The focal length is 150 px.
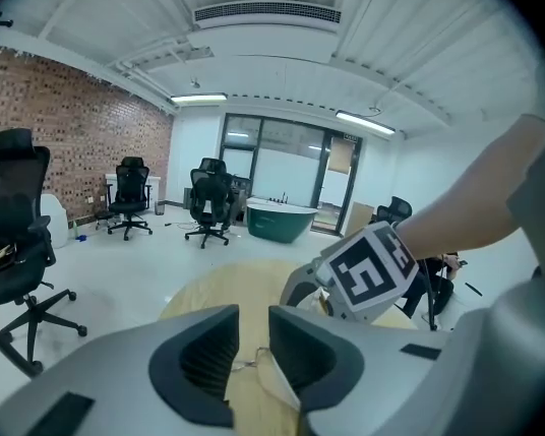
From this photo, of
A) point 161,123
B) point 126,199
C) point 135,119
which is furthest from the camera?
point 161,123

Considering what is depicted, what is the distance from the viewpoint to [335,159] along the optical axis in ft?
16.358

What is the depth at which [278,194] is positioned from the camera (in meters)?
5.287

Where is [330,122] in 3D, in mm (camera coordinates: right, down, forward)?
(1962, -3124, 4567)

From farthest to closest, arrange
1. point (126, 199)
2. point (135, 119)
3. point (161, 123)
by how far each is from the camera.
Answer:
point (161, 123) → point (135, 119) → point (126, 199)

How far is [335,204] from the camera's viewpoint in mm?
5332

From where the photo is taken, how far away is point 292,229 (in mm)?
3604

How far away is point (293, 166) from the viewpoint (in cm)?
508.7

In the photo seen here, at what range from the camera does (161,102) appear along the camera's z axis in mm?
3402

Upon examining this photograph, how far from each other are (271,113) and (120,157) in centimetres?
465.9

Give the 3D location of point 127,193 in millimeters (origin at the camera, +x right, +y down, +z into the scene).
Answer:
(-2913, -543, 2340)

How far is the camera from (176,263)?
1933 millimetres

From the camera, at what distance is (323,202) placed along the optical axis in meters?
5.330

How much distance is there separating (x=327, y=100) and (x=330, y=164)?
2031 millimetres

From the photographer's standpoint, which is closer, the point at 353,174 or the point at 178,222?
the point at 178,222

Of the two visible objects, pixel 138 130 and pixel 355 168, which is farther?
pixel 355 168

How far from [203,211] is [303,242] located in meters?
2.716

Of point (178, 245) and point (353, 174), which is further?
point (353, 174)

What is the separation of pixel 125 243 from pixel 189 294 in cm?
277.8

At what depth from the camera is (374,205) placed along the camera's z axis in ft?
15.716

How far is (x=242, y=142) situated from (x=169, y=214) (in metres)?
3.354

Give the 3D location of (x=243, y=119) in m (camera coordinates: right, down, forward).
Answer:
(-0.920, -3.402, 4.761)

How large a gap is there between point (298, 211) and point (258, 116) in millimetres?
3623
